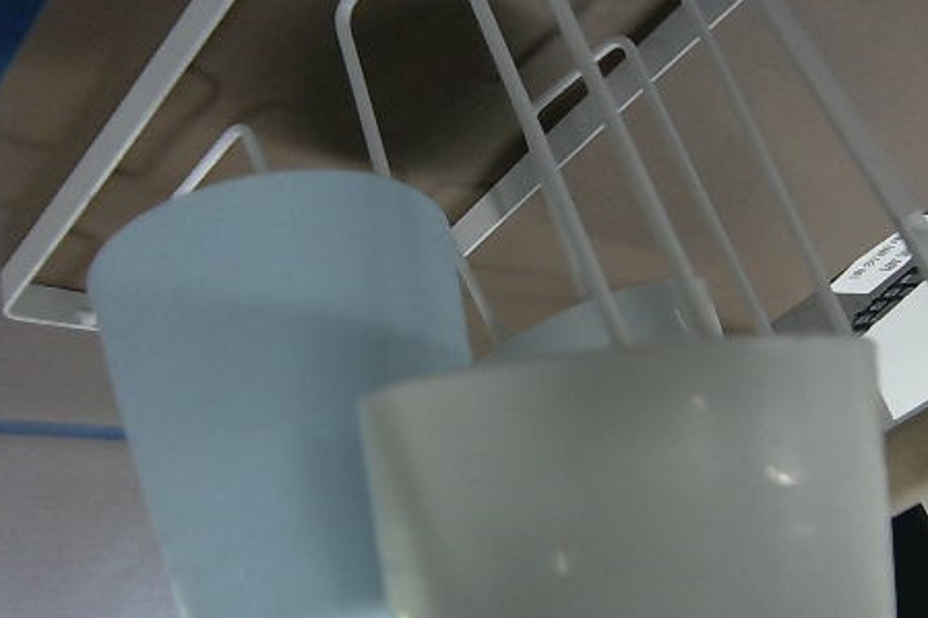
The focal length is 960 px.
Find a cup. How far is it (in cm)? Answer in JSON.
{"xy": [633, 540], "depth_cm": 10.3}
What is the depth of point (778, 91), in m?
0.357
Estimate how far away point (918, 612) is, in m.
0.557
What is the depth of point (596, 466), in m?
0.104
